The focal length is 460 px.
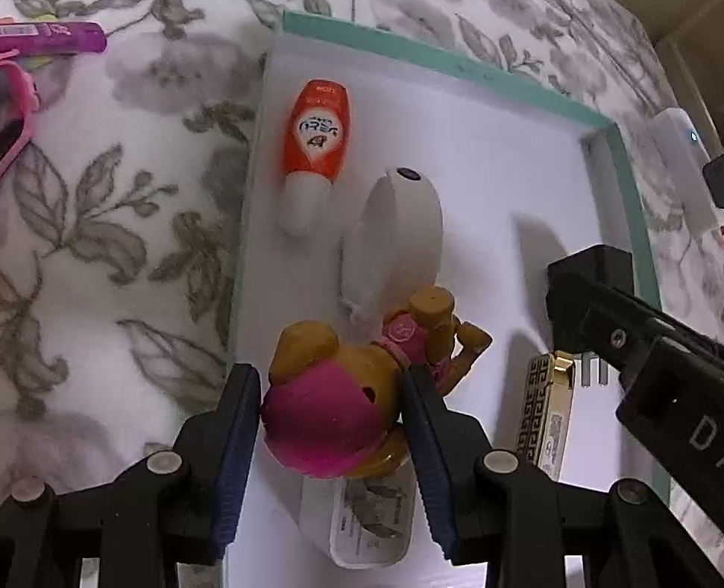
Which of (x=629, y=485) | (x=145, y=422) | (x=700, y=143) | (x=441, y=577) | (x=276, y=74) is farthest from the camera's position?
(x=700, y=143)

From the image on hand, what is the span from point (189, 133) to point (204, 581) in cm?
19.4

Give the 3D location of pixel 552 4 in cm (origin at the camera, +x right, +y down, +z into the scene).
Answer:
(19.0, -27.2, 34.9)

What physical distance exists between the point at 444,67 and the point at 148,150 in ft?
0.539

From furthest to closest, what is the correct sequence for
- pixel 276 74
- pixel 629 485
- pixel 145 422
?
pixel 276 74 → pixel 145 422 → pixel 629 485

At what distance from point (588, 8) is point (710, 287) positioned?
31.4 cm

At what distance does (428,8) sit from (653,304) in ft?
0.805

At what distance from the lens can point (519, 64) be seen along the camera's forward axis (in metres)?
0.293

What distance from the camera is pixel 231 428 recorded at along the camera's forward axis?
3.50 inches

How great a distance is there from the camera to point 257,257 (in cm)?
18.5

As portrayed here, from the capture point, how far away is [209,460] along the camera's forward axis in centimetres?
7.9

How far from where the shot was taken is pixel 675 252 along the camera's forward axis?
1.007ft

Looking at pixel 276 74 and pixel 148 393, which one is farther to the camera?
pixel 276 74

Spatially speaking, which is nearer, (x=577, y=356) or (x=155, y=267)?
(x=155, y=267)

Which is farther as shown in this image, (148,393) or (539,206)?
(539,206)

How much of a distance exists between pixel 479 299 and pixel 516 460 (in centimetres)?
14.4

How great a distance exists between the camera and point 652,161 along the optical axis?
0.331 metres

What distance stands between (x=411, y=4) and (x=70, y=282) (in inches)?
10.71

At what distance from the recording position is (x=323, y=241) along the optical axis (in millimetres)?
197

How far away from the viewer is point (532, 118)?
0.883 feet

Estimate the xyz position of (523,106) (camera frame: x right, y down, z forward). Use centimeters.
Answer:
(10.4, -11.6, 26.0)

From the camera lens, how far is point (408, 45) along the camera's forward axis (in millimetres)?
218

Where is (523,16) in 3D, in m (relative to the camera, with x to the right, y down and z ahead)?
(0.142, -0.230, 0.319)
